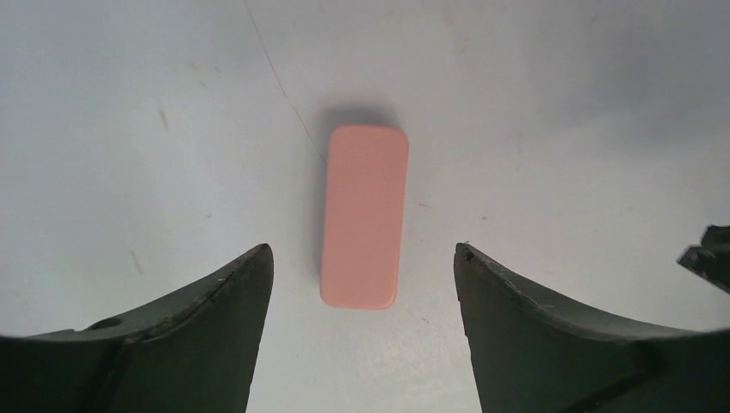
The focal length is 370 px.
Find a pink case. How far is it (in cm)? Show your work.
Position in the image: (368, 148)
Opposite edges: (355, 307), (370, 125)
Span in the image = sqrt((370 - 355)**2 + (307 - 125)**2) = 183 px
Real span ~ 16.2 cm
Depth = focal length * real span / span in the image = 370 * 16.2 / 183 = 32.8 cm
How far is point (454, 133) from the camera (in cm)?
35.1
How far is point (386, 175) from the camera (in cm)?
32.4
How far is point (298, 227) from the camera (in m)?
0.355
